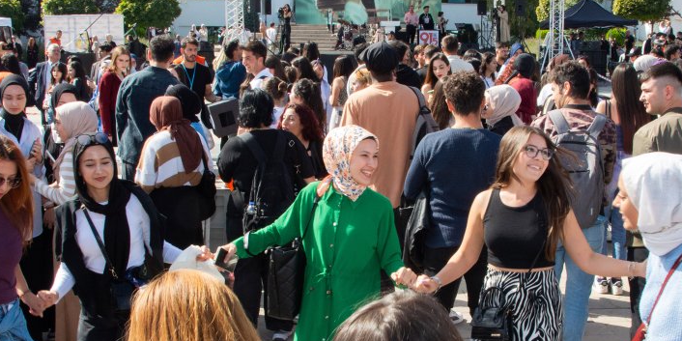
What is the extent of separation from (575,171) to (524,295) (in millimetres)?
1460

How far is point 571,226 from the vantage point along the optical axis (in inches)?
152

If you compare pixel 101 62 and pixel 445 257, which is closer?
pixel 445 257

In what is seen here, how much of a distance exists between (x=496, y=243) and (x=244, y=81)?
5.94 metres

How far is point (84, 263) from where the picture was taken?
3902 millimetres

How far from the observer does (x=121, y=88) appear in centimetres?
793

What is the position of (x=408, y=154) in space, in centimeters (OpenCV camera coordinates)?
(45, -11, 603)

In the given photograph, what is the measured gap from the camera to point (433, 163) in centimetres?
480

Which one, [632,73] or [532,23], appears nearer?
[632,73]

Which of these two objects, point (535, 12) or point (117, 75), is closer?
point (117, 75)

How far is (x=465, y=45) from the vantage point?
30.8 metres

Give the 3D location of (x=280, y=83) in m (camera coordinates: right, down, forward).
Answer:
(-0.52, -0.76, 7.91)

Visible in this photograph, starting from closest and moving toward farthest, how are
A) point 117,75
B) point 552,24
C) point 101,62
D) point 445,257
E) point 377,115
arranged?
1. point 445,257
2. point 377,115
3. point 117,75
4. point 101,62
5. point 552,24

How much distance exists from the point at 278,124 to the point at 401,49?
3.81ft

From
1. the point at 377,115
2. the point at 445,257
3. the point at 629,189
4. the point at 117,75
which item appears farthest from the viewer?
the point at 117,75

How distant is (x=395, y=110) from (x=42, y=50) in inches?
1127

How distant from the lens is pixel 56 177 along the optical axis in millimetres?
5637

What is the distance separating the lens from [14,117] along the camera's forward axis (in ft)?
20.8

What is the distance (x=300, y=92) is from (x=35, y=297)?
9.73 ft

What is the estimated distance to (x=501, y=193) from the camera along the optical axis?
12.9ft

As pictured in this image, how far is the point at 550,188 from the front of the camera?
3865 millimetres

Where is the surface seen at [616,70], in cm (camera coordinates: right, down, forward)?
(171, -62, 547)

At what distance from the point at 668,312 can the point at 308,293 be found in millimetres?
1761
